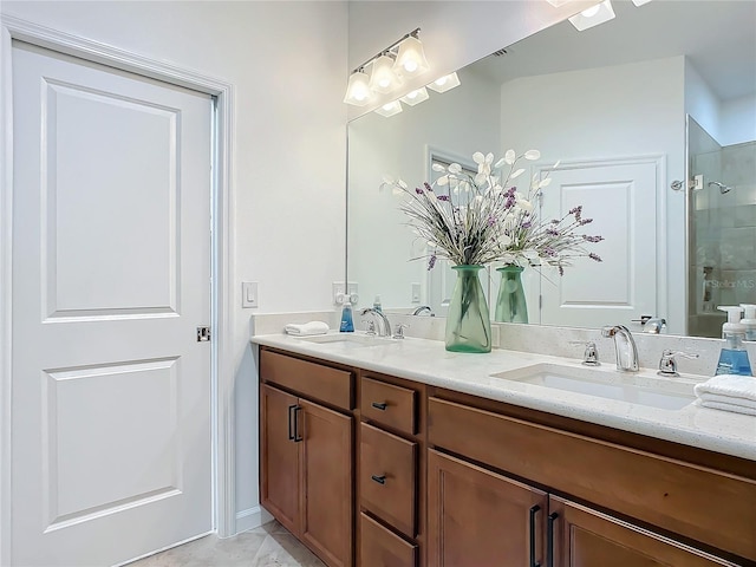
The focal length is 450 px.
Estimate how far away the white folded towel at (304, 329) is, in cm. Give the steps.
Edges: (284, 330), (329, 327)
Actual size ≈ 21.1 cm
Apparent size = √((329 - 284)² + (330 - 327)²) = 45 px
Depth = focal length × actual size / apparent size = 450 × 21.1 / 45 = 211.0 cm
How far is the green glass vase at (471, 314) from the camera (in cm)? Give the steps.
Edges: (468, 265), (468, 353)
Actual size ≈ 31.8 cm
Apparent size = 353 - 265 = 88 px
Depth = focal length × actual size / apparent size = 450 × 31.8 / 88 = 162.6 cm
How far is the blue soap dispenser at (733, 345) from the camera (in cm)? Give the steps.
Edges: (736, 306), (733, 375)
Actual size ≈ 16.8 cm
Apparent size = √((736 - 733)² + (375 - 306)²) = 69 px
Depth = focal length × actual size / apparent size = 450 × 16.8 / 69 = 109.6 cm
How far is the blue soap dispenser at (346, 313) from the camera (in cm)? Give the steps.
Edges: (347, 294), (346, 333)
Actual size ≈ 18.9 cm
Apparent size = √((347 - 346)² + (333 - 294)²) = 39 px
Depth = focal length × actual size / apparent size = 450 × 18.9 / 39 = 218.1 cm
